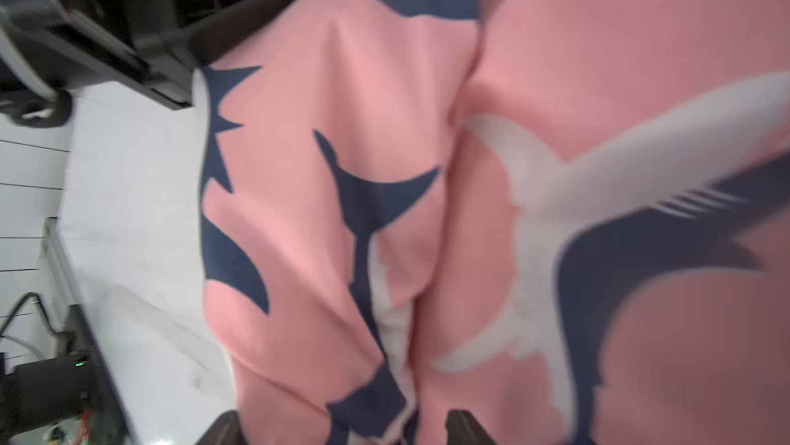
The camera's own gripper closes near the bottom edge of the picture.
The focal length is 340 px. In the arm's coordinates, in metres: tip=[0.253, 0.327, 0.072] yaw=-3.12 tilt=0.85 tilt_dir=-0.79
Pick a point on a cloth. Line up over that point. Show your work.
Cloth: at (526, 181)
Spot straight below the gripper: (433, 383)
Gap right in the picture ≈ 0.039 m
Gap up in the picture ≈ 0.069 m
Picture right, in the arm's axes = (cos(yaw), sin(yaw)) = (cos(-3.12), sin(-3.12)) = (-1.000, -0.022)
Picture up, in the arm's axes = (-sin(yaw), cos(yaw)) = (0.022, -1.000)
Move = gap right × picture right + gap up × picture up = 0.039 × (-1.000, -0.022) + 0.069 × (0.022, -1.000) = (-0.037, -0.070) m
Goal = tip + move = (0.253, 0.327) + (-0.037, -0.070) = (0.216, 0.257) m
Distance to move = √((-0.037)² + (-0.070)²) = 0.079 m
Lined up already (within 0.02 m)? 0.079 ≥ 0.02, so no
